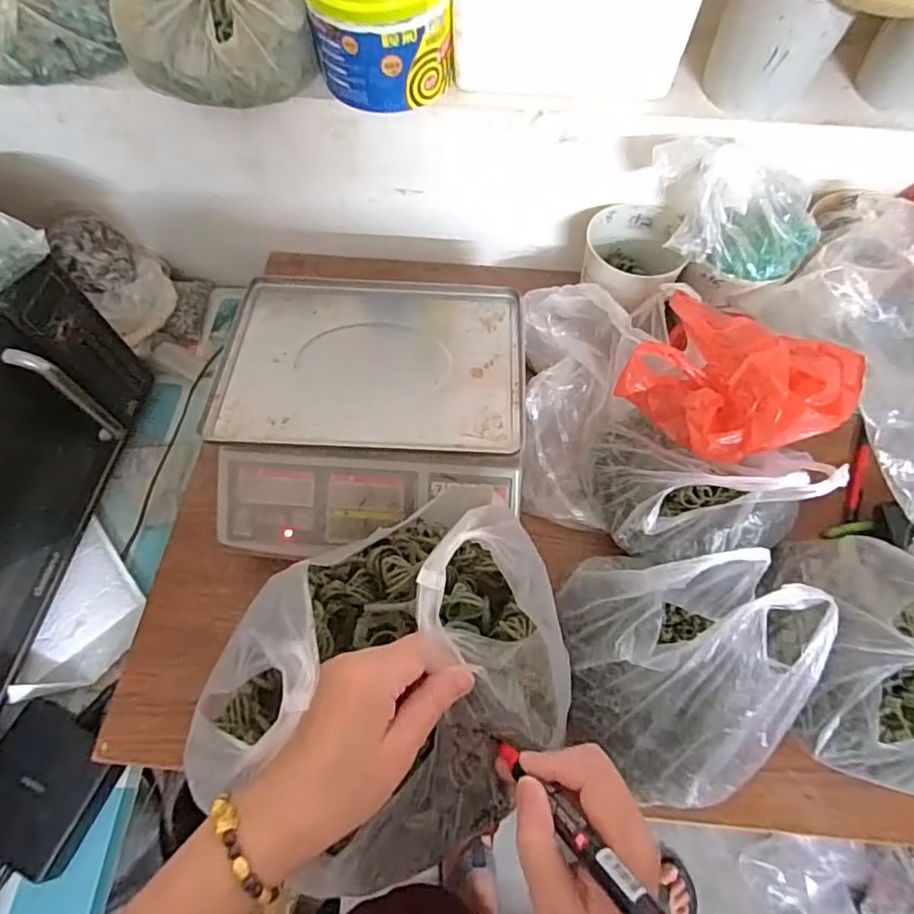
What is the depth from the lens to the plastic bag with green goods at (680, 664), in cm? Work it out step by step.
Edge pixels: (558, 620), (837, 620)
Real span parallel to the image plane ≈ 21.0 cm
Apparent span = 837 − 558 = 279 px
Focal length ≈ 560 px
Distance = focal length × real span ÷ apparent span = 560 × 21.0 ÷ 279 = 42.2 cm
